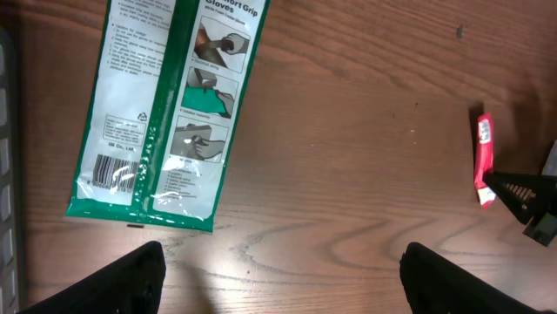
the green glove pack at 178,44 z distance from camera - 26 centimeters.
in-plane offset from the gripper's centerline to the green glove pack at 178,44 - 9 centimeters left / 5 centimeters up.
jaw tip to the black barcode at 115,171 distance - 23 centimeters.
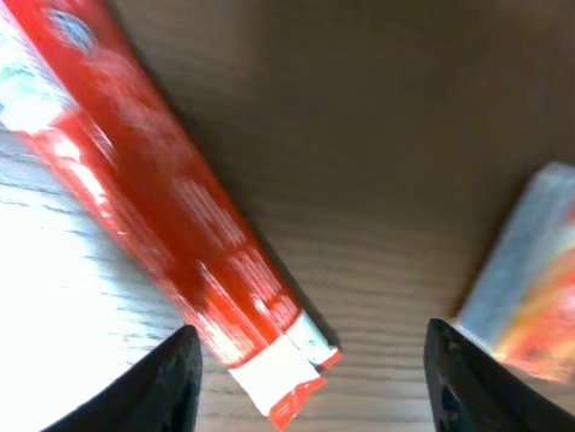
the packet at 550,287 z distance from camera - 14 centimeters.
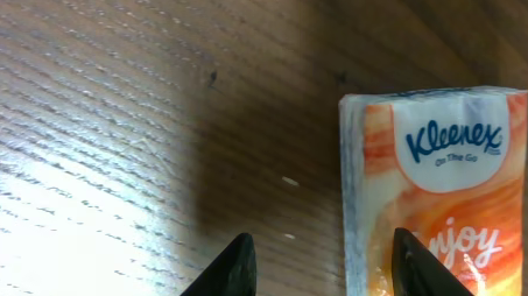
the packet at 434,141 z distance from camera - 10 centimeters.
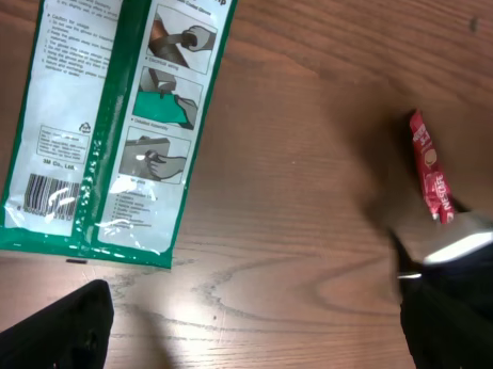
the red packet at 433,180 z distance from camera - 37 centimeters.
